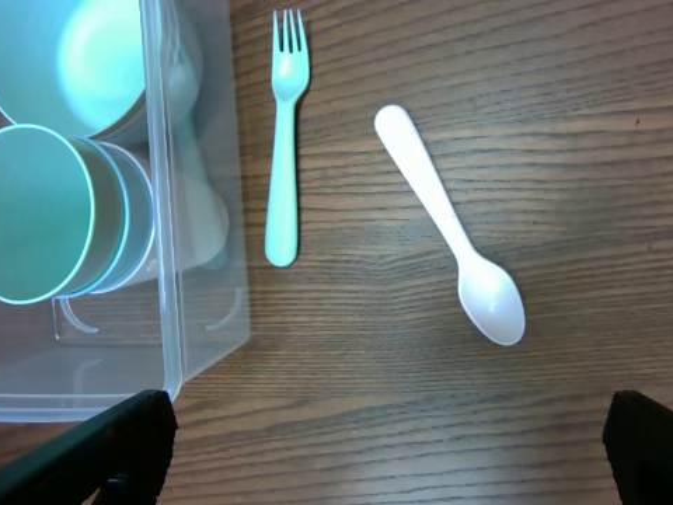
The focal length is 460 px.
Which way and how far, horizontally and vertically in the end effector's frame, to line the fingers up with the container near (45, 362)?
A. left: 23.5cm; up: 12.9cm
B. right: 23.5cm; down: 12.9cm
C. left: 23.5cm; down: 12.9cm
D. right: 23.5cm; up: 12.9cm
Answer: C.
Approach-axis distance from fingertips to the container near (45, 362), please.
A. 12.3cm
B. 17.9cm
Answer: B.
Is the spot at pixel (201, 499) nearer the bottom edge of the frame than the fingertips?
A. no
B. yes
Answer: B.
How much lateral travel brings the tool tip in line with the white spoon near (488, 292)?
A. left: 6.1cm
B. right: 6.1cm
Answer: B.
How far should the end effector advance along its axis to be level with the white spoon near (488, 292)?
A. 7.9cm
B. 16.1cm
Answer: B.
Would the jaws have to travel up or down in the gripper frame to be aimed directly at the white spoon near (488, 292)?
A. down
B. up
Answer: A.
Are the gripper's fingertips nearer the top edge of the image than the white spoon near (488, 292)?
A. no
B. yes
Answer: A.
